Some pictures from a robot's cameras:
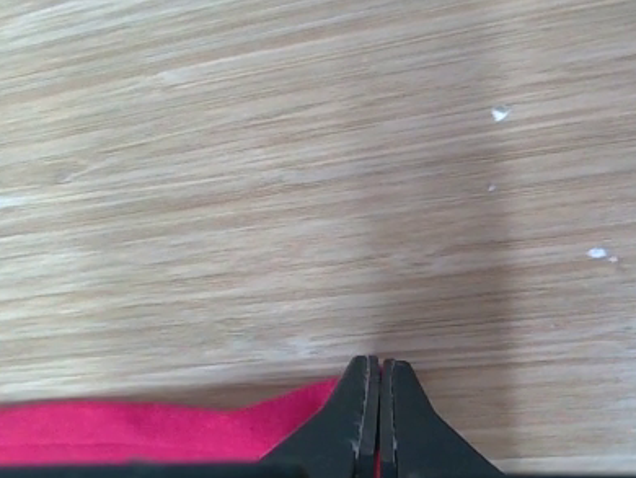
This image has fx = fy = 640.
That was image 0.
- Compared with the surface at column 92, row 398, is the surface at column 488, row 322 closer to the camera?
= yes
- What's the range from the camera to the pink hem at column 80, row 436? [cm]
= 17.9
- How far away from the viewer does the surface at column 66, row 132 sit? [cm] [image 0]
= 17.7
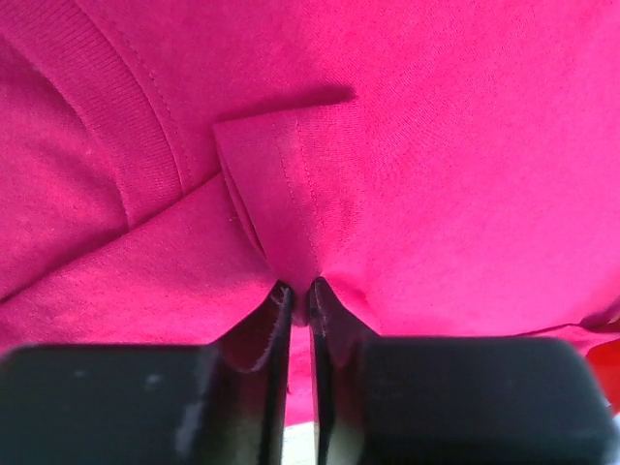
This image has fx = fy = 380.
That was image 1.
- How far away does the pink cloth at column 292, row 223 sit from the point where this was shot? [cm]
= 13.5
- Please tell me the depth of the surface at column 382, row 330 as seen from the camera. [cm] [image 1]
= 22.6
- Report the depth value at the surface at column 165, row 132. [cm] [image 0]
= 16.8
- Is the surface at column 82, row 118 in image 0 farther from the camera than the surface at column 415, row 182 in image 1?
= yes
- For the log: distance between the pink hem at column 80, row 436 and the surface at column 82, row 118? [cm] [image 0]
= 8.5
